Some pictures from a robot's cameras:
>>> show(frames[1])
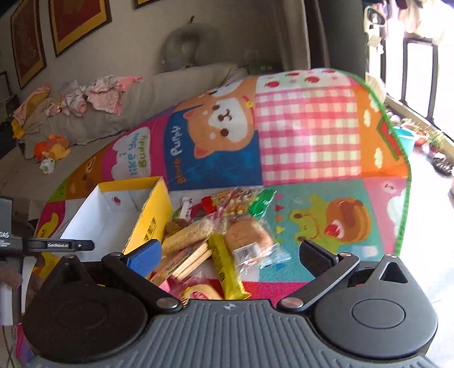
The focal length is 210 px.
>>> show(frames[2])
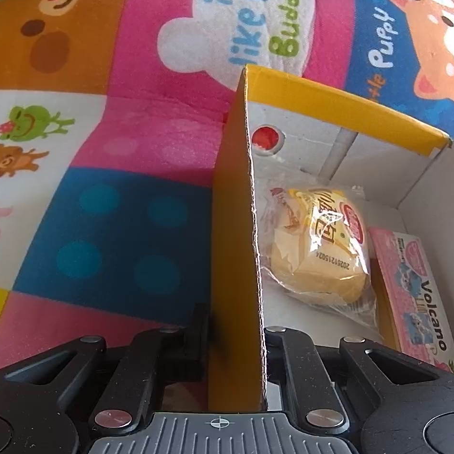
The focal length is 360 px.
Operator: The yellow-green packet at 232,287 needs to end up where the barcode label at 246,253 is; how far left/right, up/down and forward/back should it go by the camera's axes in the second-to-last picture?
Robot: right 1.8 centimeters, up 4.0 centimeters, forward 1.5 centimeters
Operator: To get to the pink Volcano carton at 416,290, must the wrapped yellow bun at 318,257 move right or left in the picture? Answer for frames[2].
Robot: right
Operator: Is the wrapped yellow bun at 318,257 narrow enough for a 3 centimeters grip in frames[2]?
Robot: no
